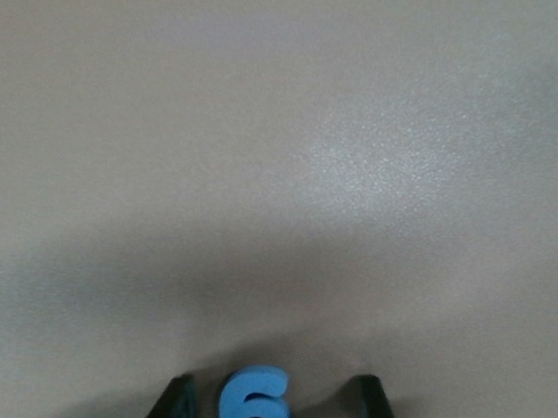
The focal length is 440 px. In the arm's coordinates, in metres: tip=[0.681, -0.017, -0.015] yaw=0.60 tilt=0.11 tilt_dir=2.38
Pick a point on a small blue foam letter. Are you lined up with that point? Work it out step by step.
Small blue foam letter: at (253, 408)
Going straight down, the gripper lands at: (276, 394)
Gap right in the picture ≈ -0.006 m
Gap up in the picture ≈ 0.004 m
Picture right, in the arm's axes = (cos(yaw), sin(yaw)) = (cos(0.60), sin(0.60)) = (0.825, 0.565)
Picture up, in the arm's axes = (-sin(yaw), cos(yaw)) = (-0.565, 0.825)
Move = gap right * picture right + gap up * picture up = -0.006 * (0.825, 0.565) + 0.004 * (-0.565, 0.825) = (-0.007, 0.000) m
New position = tip + move = (0.681, -0.017) + (-0.007, 0.000) = (0.674, -0.017) m
Distance to move = sqrt((-0.007)^2 + 0.000^2) = 0.007 m
Lined up (within 0.02 m)? 0.007 < 0.02, so yes
